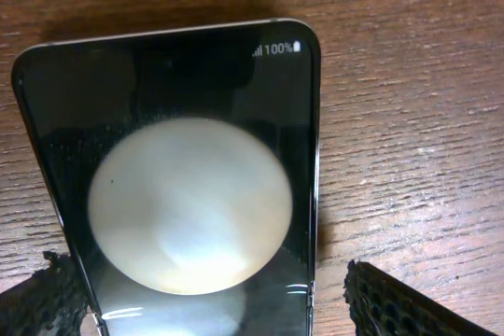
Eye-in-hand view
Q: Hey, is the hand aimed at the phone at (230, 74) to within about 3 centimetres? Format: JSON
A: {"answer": false}
